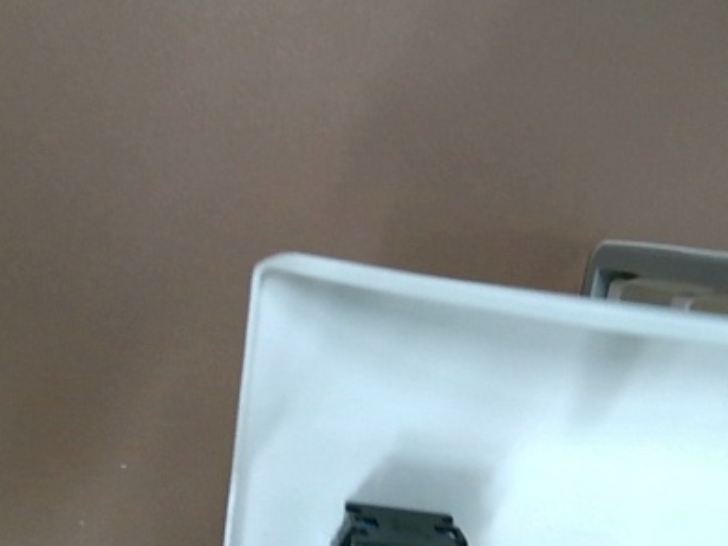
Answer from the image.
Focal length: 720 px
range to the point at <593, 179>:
35.2 centimeters
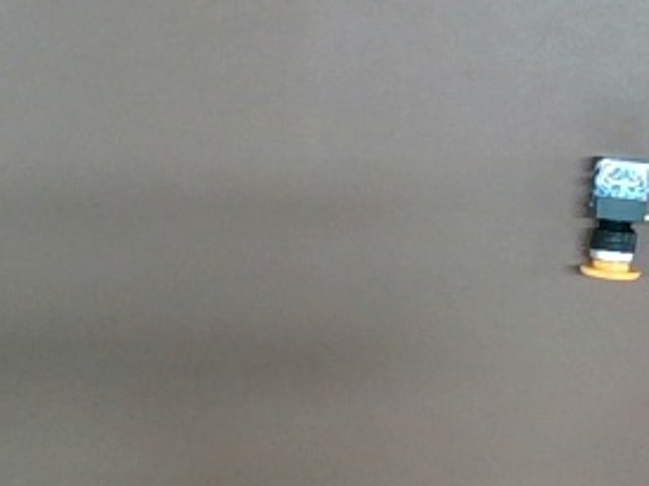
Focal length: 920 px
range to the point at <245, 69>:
60.2 centimeters
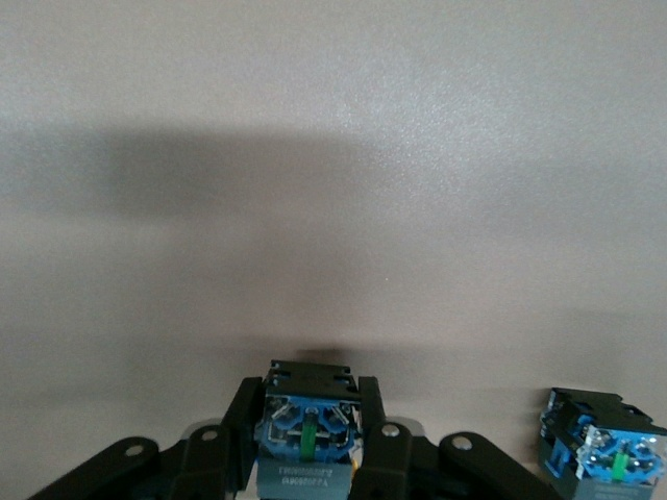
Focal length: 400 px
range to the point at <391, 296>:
16.3 centimeters
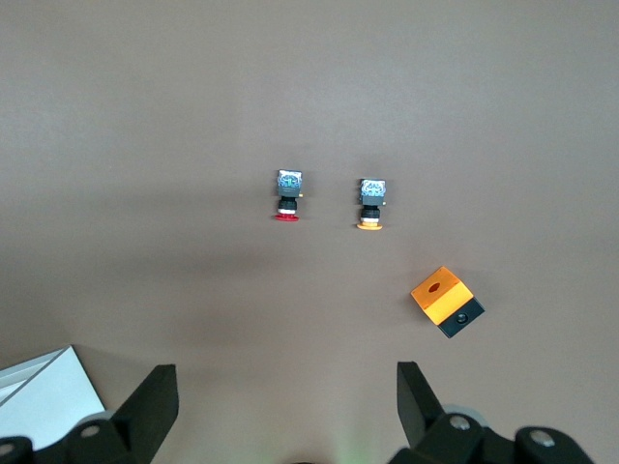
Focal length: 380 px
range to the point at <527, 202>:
59.8 centimeters
